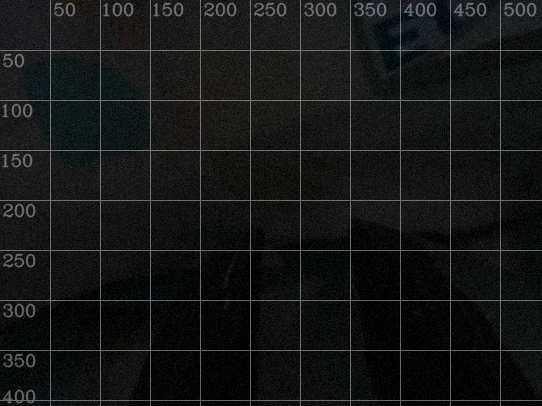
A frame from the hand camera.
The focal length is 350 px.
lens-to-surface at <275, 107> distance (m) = 0.230
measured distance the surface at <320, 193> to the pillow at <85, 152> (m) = 0.179
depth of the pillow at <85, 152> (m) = 0.146
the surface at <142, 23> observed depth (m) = 0.183
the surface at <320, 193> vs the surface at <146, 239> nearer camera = surface at <146, 239>
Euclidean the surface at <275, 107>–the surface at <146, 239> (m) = 0.119
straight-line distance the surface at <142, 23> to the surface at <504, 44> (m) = 0.197
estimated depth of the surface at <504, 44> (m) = 0.183
